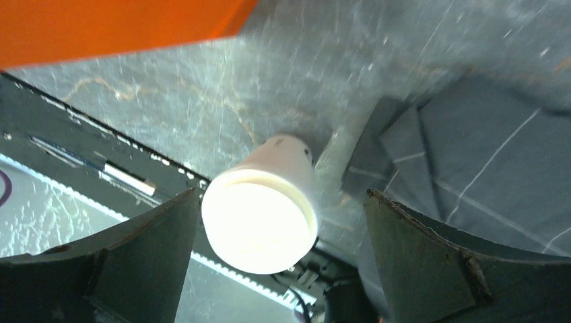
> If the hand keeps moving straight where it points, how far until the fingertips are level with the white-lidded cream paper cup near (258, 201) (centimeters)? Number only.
2.4
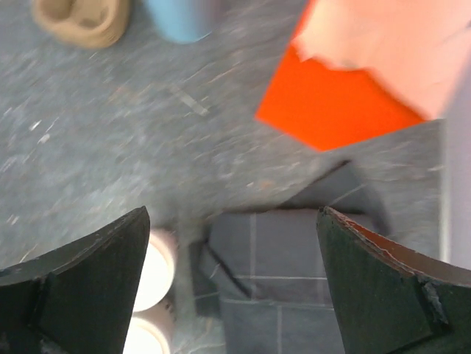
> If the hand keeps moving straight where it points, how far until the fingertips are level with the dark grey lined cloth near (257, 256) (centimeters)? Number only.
10.4
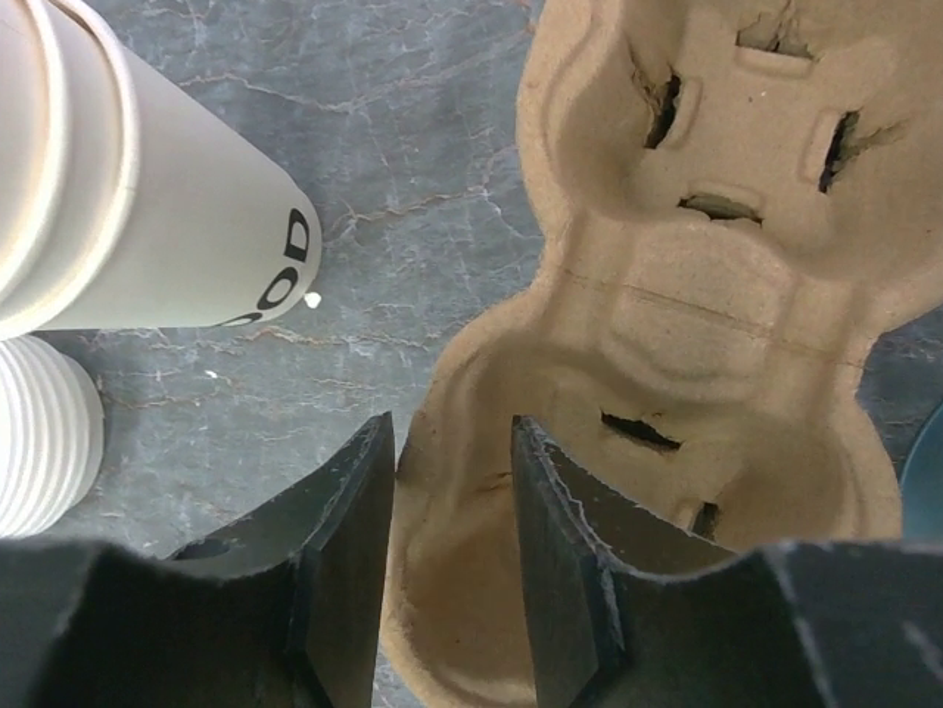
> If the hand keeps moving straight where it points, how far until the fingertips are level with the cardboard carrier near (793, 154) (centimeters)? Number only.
6.3
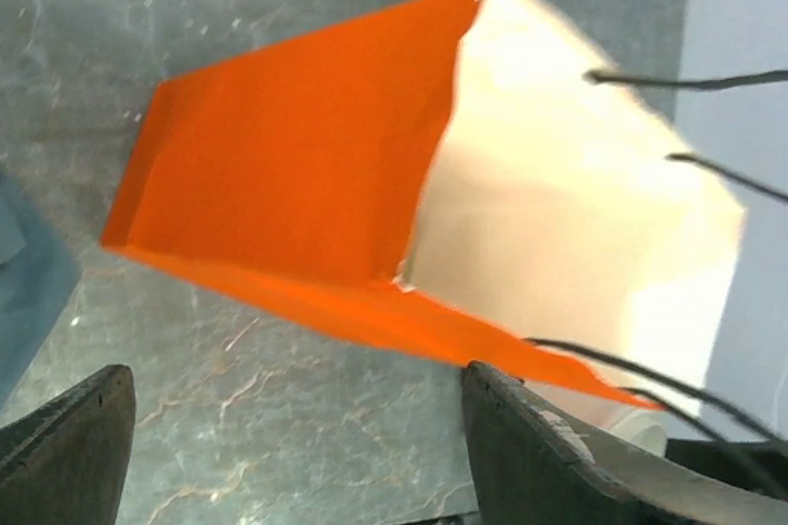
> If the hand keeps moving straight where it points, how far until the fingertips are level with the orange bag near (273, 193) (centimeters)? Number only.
12.2
